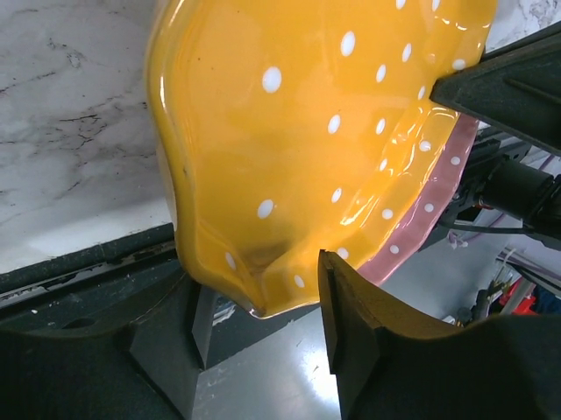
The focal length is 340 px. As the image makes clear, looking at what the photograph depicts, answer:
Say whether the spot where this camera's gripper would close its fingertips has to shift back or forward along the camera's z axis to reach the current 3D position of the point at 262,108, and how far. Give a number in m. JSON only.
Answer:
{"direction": "back", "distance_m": 0.031}

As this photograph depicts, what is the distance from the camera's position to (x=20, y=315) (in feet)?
0.547

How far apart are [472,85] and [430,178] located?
0.243ft

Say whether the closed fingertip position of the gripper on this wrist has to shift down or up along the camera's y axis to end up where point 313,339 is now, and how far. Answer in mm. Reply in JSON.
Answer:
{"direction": "down", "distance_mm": 117}

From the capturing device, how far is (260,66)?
109mm

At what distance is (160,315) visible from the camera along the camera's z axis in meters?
0.079

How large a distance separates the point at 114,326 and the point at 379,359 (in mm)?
50

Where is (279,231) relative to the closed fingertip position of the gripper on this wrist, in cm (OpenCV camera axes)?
(0.5, -1.1, 0.6)

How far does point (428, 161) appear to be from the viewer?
0.212 m

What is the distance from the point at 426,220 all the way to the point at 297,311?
143 mm

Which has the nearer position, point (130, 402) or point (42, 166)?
point (130, 402)

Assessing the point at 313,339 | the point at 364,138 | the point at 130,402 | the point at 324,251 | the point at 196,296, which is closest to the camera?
the point at 130,402

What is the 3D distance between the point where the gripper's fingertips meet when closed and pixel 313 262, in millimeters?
36

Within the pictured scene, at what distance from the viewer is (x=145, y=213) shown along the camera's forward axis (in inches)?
7.04

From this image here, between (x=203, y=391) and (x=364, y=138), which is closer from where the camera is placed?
(x=364, y=138)

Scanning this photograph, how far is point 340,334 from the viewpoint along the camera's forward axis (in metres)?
0.094

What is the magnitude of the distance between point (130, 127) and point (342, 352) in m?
0.128

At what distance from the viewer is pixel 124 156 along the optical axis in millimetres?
157

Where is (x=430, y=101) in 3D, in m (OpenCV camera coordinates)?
(0.087, -0.067, 0.201)

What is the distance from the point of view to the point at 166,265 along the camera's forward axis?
0.681 ft

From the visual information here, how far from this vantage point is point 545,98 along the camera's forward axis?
0.178m

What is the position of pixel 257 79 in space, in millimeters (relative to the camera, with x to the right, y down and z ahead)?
(-9, -44, 111)

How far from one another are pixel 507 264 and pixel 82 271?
0.803 metres

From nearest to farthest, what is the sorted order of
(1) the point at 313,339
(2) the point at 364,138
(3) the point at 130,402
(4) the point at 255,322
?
(3) the point at 130,402, (2) the point at 364,138, (4) the point at 255,322, (1) the point at 313,339

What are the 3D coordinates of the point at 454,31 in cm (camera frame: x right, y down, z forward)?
(8.8, -9.5, 17.6)

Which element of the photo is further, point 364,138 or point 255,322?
point 255,322
